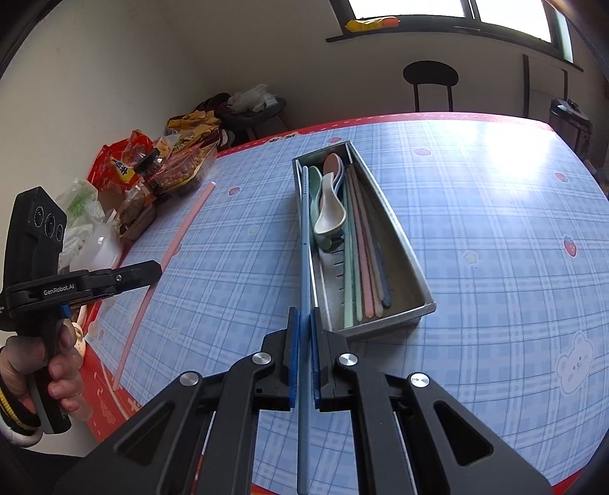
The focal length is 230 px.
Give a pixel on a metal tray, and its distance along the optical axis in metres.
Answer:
(407, 267), 0.189 metres

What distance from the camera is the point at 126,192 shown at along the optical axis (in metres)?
0.476

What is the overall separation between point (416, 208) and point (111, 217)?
80.8 cm

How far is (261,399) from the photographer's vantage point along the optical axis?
0.065m

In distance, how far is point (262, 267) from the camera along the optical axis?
29.1cm

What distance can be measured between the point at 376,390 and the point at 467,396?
0.480ft

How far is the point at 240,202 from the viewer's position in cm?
40.5

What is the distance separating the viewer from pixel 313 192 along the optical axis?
0.319 m

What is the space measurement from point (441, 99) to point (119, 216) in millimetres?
1382

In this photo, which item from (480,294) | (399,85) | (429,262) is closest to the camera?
(480,294)

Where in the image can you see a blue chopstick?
(305, 244)

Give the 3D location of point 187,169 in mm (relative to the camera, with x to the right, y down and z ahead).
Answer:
(-280, -203, 491)

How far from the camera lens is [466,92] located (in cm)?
75.0

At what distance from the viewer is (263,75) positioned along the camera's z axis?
0.969 metres

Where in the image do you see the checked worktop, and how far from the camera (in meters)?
(495, 213), 0.210 meters

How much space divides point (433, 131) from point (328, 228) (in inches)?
12.56

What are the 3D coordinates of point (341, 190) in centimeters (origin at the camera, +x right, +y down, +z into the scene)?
(5.2, -8.6, 30.8)

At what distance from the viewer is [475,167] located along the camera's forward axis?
26.3 cm

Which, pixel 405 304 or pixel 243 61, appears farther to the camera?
pixel 243 61

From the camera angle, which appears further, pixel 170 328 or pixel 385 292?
pixel 170 328
